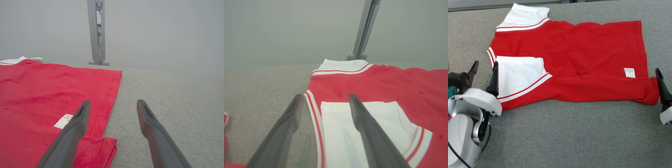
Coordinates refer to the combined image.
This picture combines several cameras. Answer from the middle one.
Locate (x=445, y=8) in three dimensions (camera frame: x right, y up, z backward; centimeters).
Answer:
(52.1, 35.9, -55.1)

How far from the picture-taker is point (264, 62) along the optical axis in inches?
21.20

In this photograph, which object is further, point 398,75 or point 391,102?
point 398,75

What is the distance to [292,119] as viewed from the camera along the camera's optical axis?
77mm

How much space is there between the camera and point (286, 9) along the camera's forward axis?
1.404 ft

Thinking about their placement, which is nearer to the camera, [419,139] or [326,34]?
[419,139]

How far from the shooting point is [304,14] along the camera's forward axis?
453mm

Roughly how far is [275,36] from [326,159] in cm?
52.2

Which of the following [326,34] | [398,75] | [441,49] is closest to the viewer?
[398,75]

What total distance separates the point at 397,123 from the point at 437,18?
69.8 centimetres

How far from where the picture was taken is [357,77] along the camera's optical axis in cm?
25.1

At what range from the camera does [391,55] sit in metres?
0.683

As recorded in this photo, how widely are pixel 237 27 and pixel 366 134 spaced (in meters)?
0.596

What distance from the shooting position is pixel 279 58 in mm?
547

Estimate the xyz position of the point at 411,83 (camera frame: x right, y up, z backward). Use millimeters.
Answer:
(151, 0, -237)

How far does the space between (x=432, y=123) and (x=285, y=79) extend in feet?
0.868

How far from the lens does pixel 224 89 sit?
187 millimetres
